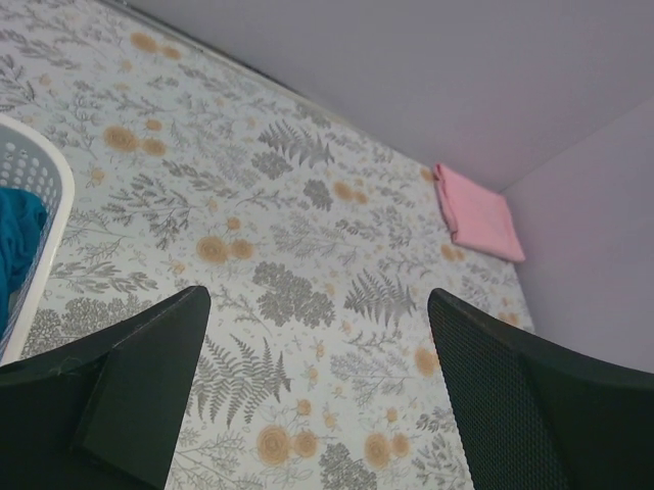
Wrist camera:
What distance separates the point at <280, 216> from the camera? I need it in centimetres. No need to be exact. 59 cm.
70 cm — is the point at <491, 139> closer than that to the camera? No.
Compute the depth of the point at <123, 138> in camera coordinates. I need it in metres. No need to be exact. 0.50 m.
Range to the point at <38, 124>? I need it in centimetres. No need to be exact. 45 cm.
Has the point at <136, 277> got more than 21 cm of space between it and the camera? Yes.
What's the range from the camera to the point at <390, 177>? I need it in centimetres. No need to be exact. 82 cm.
